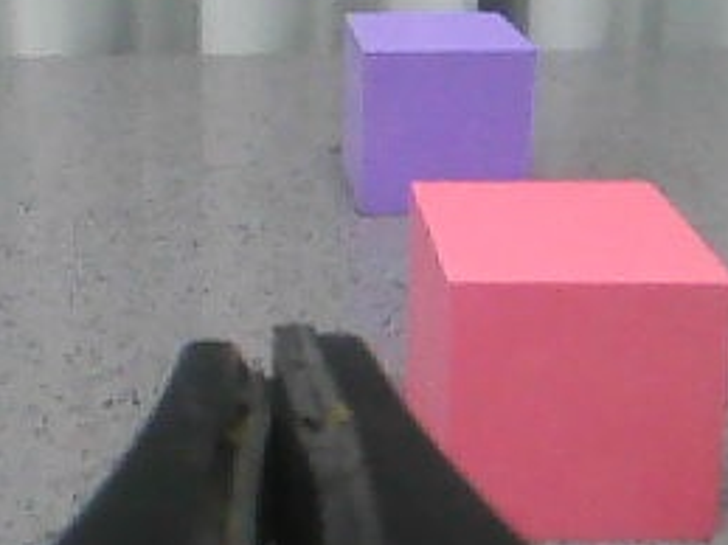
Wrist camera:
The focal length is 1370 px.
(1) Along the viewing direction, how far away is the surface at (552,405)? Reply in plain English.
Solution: In camera coordinates, the surface at (552,405) has a depth of 11.9 inches.
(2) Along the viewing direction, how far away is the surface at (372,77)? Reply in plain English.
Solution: In camera coordinates, the surface at (372,77) has a depth of 18.7 inches.
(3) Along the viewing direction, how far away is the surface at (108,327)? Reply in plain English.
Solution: In camera coordinates, the surface at (108,327) has a depth of 15.9 inches.
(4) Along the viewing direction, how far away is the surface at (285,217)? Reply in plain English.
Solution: In camera coordinates, the surface at (285,217) has a depth of 19.3 inches.
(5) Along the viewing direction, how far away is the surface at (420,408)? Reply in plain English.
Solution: In camera coordinates, the surface at (420,408) has a depth of 13.3 inches.
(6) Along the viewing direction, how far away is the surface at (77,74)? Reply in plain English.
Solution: In camera coordinates, the surface at (77,74) has a depth of 26.3 inches.
